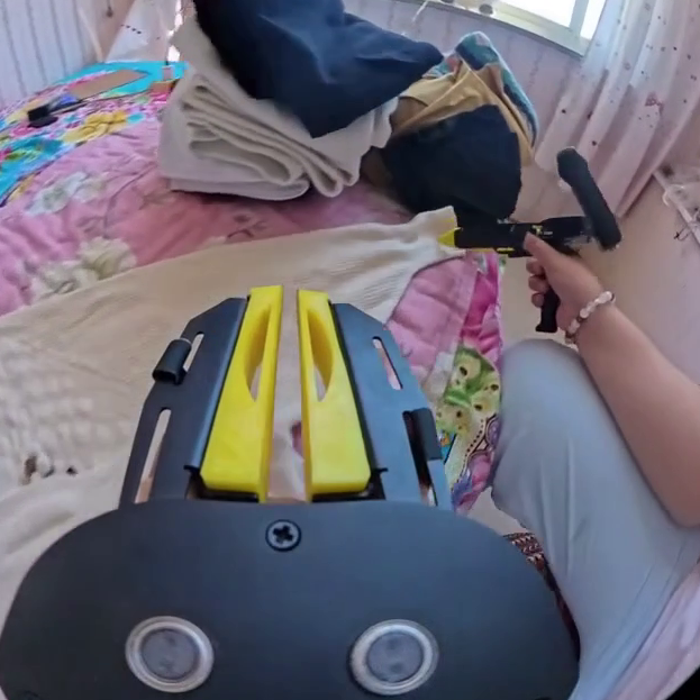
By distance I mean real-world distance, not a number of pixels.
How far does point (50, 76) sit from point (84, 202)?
174.8 cm

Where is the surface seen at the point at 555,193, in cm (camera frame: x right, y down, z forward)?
(124.4, -82.5, 149.7)

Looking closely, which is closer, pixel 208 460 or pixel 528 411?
pixel 208 460

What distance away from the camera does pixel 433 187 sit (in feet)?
1.565

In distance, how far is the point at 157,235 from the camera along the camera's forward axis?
15.82 inches

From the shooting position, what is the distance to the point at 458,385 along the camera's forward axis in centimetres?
39.4

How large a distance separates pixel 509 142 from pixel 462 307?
40.0cm

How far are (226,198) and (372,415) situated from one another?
1.677 feet

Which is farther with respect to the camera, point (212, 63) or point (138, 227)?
point (138, 227)

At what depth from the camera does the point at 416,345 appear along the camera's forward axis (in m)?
0.387

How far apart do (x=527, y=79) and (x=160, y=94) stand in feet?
5.492

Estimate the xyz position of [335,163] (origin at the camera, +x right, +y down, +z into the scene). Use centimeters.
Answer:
(-1.4, -26.0, 39.1)

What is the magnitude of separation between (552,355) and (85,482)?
1.838 feet

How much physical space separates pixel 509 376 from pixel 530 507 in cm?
17.0

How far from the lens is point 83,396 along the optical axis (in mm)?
270

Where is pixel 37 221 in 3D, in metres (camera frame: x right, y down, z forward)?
(-0.567, -0.207, 0.353)

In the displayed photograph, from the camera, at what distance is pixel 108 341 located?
310 millimetres

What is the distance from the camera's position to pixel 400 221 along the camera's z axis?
496 mm

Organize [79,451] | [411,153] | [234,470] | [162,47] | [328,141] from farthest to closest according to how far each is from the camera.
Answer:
[162,47], [411,153], [328,141], [79,451], [234,470]

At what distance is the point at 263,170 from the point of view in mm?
373

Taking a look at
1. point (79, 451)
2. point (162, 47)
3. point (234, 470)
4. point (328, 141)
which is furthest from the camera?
point (162, 47)

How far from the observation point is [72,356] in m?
0.288
